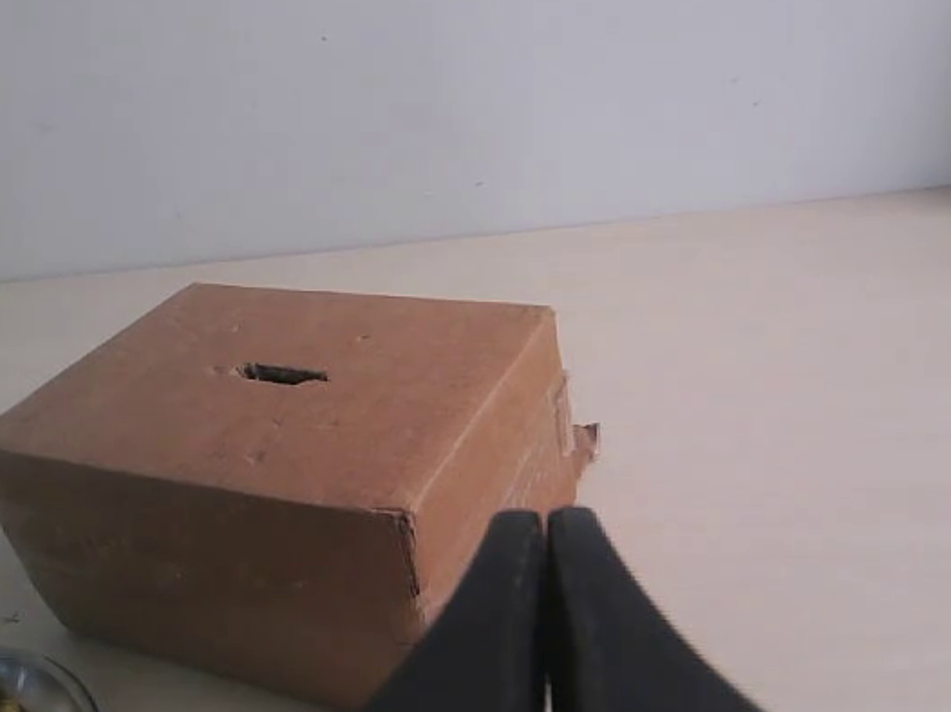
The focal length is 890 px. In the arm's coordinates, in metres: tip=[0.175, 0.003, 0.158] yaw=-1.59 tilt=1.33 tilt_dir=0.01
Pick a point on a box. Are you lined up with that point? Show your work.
Box: at (264, 474)
Spot straight below the gripper: below the picture
Gap right in the picture ≈ -0.103 m
Gap up in the picture ≈ 0.144 m
Picture right, in the arm's axes = (cos(yaw), sin(yaw)) = (cos(-1.59), sin(-1.59)) = (-0.019, -1.000)
Picture up, in the arm's axes = (-sin(yaw), cos(yaw)) = (1.000, -0.019)
Move = gap right × picture right + gap up × picture up = -0.103 × (-0.019, -1.000) + 0.144 × (1.000, -0.019) = (0.146, 0.100) m
New position = tip + move = (0.175, 0.003) + (0.146, 0.100) = (0.321, 0.103) m
Distance to move = √(0.146² + 0.100²) = 0.177 m
Lined up (within 0.02 m)? 0.177 ≥ 0.02, so no
